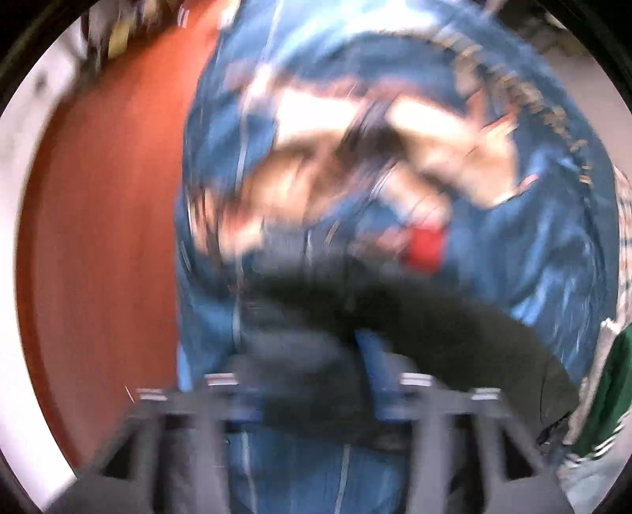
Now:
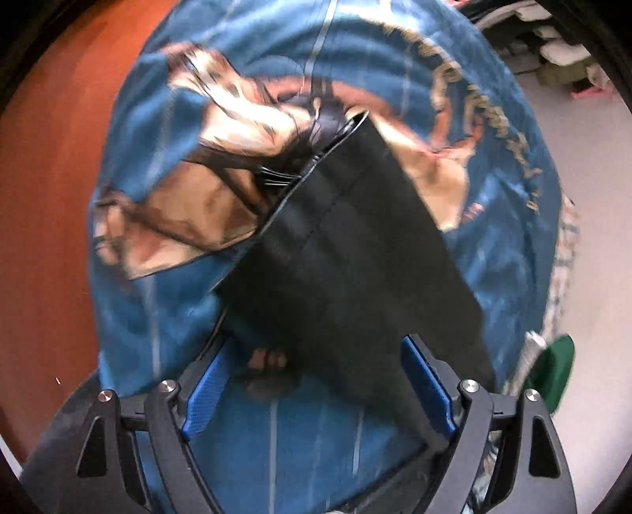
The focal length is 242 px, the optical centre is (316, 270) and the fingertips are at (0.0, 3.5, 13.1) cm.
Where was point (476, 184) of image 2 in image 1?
[524, 157]
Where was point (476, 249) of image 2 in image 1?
[537, 223]
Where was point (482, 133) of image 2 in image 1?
[517, 110]
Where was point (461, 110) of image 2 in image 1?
[491, 91]
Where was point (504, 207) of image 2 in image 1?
[557, 182]
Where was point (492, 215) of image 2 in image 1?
[546, 190]
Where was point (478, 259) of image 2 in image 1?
[541, 234]
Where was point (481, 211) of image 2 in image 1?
[535, 185]
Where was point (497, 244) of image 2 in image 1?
[558, 219]
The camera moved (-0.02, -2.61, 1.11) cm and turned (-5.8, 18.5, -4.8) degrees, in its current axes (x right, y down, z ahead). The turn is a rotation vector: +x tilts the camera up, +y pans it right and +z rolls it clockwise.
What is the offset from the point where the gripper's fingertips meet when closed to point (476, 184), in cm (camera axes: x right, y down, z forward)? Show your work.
In image 1: (524, 157)
Lens distortion: too large to triangulate
Estimated depth ≈ 17.5 cm
Right of the camera ≈ 14.5 cm
Down from the camera ≈ -7.8 cm
From the fingertips = (right, down, depth) - fingertips = (14.5, -7.8, 17.5) - (0.0, 3.5, 13.1) = (14.5, -11.3, 4.4) cm
If I closed now, would that point be between the fingertips? no
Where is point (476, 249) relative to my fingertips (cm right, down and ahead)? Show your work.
In image 1: (537, 223)
Lens distortion: too large to triangulate
Estimated depth ≈ 18.9 cm
Right of the camera ≈ 14.8 cm
Down from the camera ≈ -1.9 cm
From the fingertips = (right, down, depth) - fingertips = (14.8, -1.9, 18.9) - (0.0, 3.5, 13.1) = (14.8, -5.4, 5.8) cm
If I closed now, would that point be between the fingertips? no
